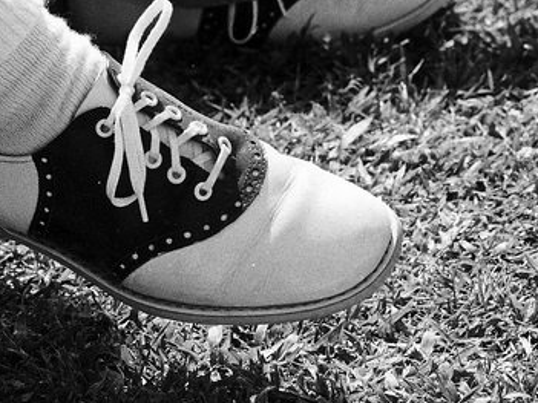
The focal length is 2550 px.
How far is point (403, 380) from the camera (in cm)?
117.4
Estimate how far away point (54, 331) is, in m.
1.209
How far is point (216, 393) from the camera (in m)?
1.167
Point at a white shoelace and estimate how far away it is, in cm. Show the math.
Pixel: (155, 124)
Edge pixels: (141, 13), (149, 218)
Size in pixels = sqrt((149 - 141)^2 + (218 - 13)^2) = 205 px
Actual size: about 9.2 cm
Depth = focal length * actual size / size in pixels = 2550 * 9.2 / 205 = 114.4 cm
